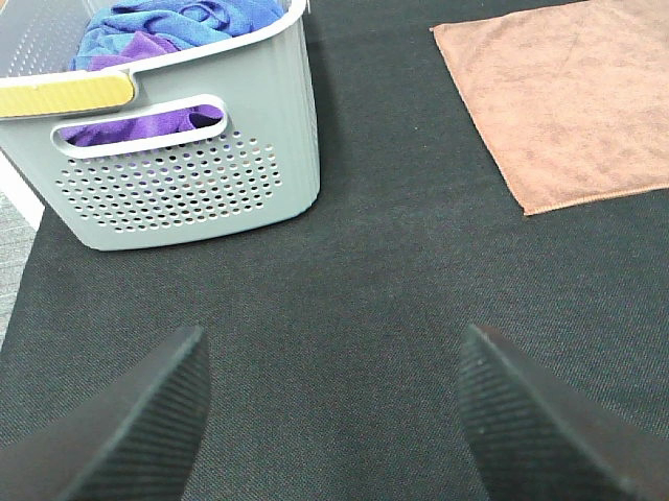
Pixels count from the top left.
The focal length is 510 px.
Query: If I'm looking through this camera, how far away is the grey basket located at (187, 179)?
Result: 0.408 m
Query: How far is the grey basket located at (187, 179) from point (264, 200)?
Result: 0.068 m
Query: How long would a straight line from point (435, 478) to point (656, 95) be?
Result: 0.457 m
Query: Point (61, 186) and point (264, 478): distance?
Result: 0.263 m
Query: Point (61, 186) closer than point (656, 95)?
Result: yes
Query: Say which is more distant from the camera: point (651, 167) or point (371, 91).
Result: point (371, 91)
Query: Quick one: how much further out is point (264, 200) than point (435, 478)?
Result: 0.116 m
